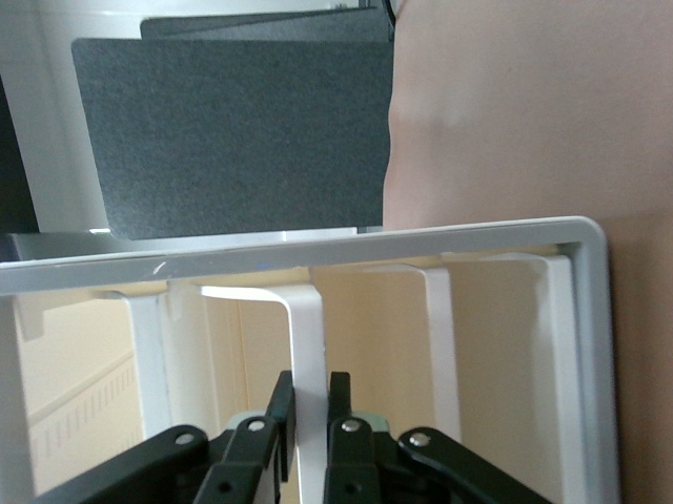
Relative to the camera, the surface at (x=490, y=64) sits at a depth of 30.7 cm.
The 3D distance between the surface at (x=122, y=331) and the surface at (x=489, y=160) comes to 30.4 cm.
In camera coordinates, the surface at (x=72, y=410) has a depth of 21.9 cm.
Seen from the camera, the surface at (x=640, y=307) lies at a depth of 19.0 cm.
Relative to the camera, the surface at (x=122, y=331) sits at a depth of 29.2 cm.
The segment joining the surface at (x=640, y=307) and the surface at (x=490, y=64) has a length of 20.8 cm.
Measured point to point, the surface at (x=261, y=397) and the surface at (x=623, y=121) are 23.4 cm apart.
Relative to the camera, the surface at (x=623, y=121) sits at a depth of 19.4 cm.
